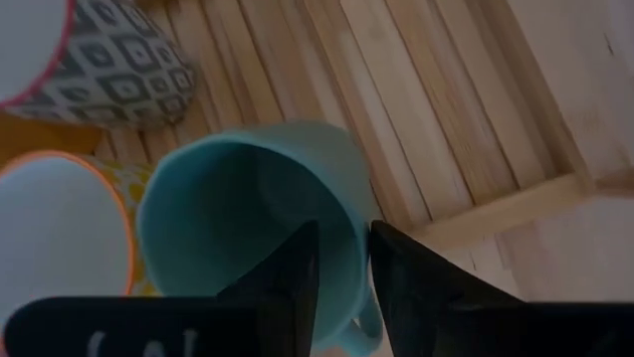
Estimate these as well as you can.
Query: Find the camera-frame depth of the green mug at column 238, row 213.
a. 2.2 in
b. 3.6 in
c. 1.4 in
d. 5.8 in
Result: d
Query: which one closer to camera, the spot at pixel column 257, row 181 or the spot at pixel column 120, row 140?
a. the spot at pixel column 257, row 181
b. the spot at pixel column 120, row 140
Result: a
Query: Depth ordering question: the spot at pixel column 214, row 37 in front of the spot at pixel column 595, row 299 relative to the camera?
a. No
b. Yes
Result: a
